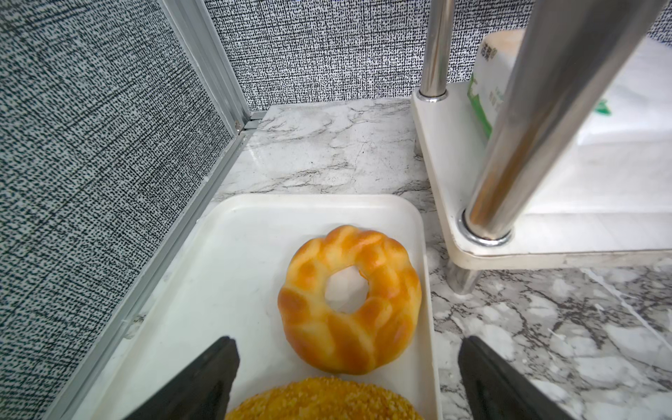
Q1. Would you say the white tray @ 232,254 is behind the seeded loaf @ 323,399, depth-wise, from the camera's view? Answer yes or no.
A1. Yes

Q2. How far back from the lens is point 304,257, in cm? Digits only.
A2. 18.4

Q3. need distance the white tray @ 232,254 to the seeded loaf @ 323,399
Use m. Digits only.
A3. 0.153

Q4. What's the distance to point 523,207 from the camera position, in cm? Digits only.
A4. 11.6

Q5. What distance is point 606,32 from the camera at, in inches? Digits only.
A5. 2.5

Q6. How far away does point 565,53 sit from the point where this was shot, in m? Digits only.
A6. 0.072

